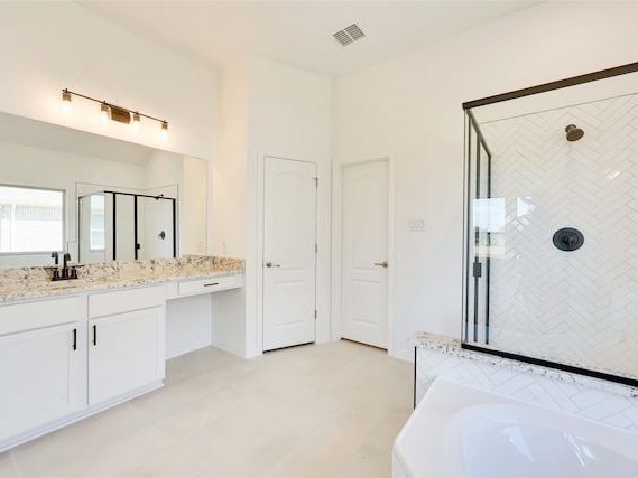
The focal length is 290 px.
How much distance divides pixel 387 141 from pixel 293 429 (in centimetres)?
267

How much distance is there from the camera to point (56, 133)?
2186 millimetres

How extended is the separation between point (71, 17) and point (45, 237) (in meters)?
1.68

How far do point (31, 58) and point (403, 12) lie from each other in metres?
2.77

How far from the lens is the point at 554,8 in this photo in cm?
224

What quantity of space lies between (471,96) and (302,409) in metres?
2.89

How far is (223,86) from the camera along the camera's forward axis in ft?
10.3

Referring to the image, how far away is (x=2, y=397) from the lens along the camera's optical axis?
1564 millimetres

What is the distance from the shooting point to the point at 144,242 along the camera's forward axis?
270 cm

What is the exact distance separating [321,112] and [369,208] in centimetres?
123

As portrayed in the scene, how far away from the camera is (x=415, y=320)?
287 centimetres

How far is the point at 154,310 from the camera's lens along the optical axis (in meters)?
2.22

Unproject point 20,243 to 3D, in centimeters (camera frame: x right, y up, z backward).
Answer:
(-207, -3, -202)

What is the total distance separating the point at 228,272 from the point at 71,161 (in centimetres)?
149

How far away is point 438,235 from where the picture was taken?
275 cm

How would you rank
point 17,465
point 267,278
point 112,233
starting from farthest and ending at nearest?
point 267,278, point 112,233, point 17,465

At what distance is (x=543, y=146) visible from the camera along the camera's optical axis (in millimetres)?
2269

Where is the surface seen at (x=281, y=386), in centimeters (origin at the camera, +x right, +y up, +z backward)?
(-30, -118, -234)

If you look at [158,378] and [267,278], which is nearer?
[158,378]

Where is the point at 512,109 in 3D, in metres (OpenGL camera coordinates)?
(1.35, 0.91, -2.07)

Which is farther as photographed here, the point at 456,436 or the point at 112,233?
the point at 112,233

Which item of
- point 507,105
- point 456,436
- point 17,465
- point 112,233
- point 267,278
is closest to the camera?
point 456,436

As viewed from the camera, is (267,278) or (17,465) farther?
(267,278)
